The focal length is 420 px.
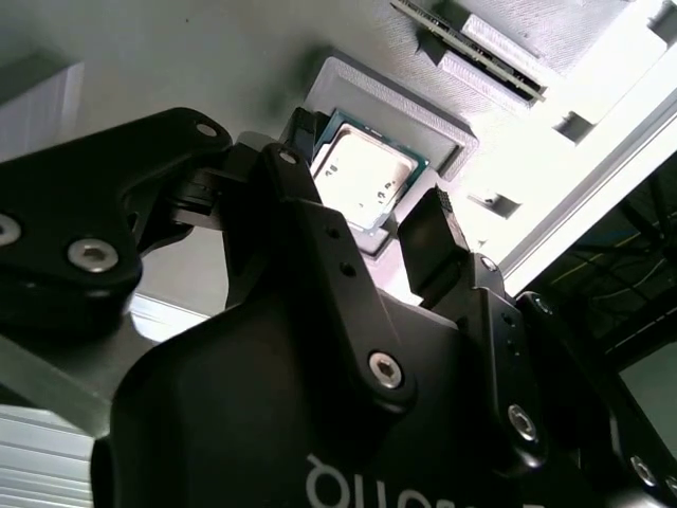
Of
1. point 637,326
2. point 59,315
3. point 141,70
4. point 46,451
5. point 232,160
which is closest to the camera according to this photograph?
point 59,315

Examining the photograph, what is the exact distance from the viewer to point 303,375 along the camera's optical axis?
0.071 m

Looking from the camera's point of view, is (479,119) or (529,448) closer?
(529,448)

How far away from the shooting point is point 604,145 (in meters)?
0.162

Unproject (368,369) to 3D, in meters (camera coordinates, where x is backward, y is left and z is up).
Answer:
(-0.067, -0.005, -0.019)

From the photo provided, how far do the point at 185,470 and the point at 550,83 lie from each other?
0.409ft

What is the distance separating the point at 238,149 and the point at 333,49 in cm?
4.6

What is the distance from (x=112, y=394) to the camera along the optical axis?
0.197 ft

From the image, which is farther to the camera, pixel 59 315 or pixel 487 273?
pixel 487 273

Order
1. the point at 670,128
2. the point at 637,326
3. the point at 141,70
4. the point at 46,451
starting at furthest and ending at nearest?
the point at 637,326, the point at 46,451, the point at 670,128, the point at 141,70

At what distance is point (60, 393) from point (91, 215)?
0.028 meters

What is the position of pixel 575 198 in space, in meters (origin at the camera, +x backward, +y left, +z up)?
(-0.178, -0.103, 0.023)

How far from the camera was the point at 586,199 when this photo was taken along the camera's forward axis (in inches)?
6.93

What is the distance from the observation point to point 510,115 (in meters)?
0.151

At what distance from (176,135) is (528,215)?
14.8 centimetres

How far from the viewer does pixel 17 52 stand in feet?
0.428

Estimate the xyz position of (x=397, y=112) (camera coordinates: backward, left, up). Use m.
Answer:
(-0.136, -0.020, 0.045)

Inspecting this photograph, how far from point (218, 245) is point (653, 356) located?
50.57 inches

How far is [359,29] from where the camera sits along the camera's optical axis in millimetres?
128

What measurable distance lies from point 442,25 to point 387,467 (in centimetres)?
10.5

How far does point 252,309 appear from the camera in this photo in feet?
0.256

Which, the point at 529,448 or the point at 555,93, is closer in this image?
the point at 529,448

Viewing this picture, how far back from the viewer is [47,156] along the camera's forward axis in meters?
0.076
